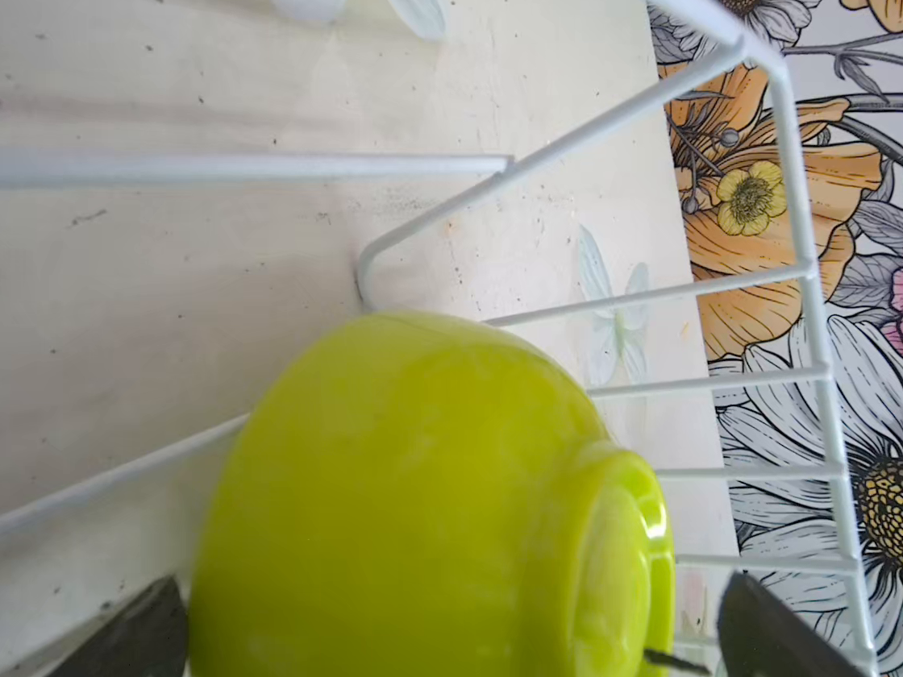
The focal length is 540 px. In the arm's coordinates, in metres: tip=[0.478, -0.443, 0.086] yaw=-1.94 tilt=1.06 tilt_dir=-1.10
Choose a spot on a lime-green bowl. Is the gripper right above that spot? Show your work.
Lime-green bowl: pixel (435, 583)
Spot straight below the gripper: (451, 615)
Gap right in the picture ≈ -0.013 m
Gap up in the picture ≈ 0.008 m
Picture right, in the arm's axes = (cos(yaw), sin(yaw)) = (cos(-1.94), sin(-1.94)) = (-0.361, -0.933)
Picture up, in the arm's axes = (-sin(yaw), cos(yaw)) = (0.933, -0.361)
Move = gap right × picture right + gap up × picture up = -0.013 × (-0.361, -0.933) + 0.008 × (0.933, -0.361) = (0.012, 0.009) m
New position = tip + move = (0.478, -0.443) + (0.012, 0.009) = (0.490, -0.434) m
Distance to move = √(0.012² + 0.009²) = 0.015 m
Lined up (within 0.02 m)? 0.015 < 0.02, so yes
